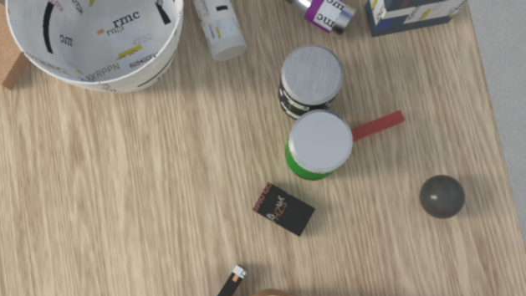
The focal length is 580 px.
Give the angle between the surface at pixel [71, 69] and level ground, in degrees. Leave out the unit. 77
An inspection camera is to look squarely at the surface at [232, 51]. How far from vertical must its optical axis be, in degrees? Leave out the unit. 89
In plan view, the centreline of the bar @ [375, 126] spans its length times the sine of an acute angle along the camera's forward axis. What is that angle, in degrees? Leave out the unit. 22
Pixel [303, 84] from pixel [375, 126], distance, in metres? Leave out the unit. 0.14
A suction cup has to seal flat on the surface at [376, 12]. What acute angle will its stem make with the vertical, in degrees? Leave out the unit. 90
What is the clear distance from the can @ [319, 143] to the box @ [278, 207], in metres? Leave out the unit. 0.03
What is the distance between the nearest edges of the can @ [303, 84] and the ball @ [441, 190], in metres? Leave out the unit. 0.16
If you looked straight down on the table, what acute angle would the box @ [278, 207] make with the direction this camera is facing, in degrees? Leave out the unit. 65
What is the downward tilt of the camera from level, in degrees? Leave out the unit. 81
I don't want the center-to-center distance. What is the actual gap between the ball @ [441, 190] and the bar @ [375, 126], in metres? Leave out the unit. 0.08
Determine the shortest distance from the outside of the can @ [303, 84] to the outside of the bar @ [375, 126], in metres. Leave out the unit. 0.03
